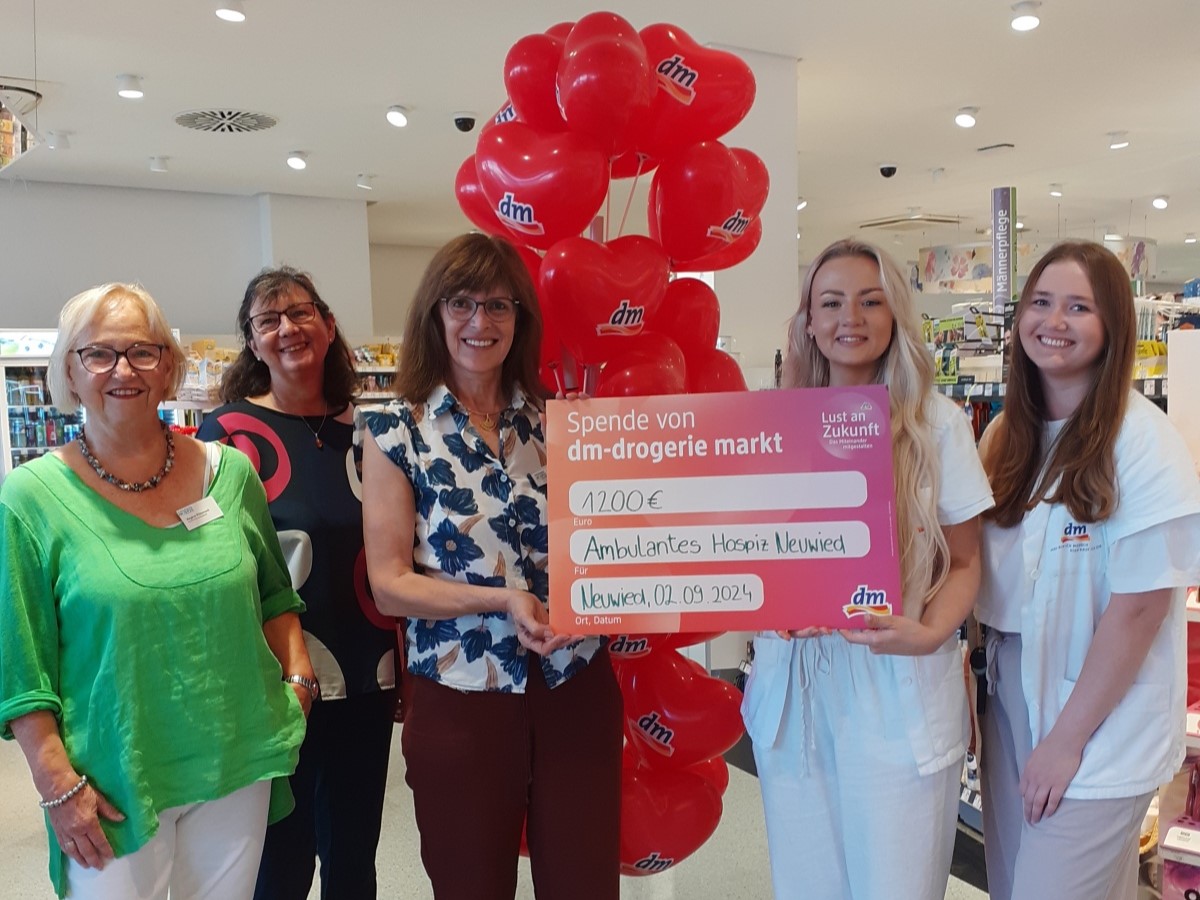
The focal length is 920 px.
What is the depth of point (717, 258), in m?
2.54
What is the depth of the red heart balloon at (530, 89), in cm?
216.0
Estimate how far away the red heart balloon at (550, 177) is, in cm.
209.2
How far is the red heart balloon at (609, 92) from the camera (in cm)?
199.7
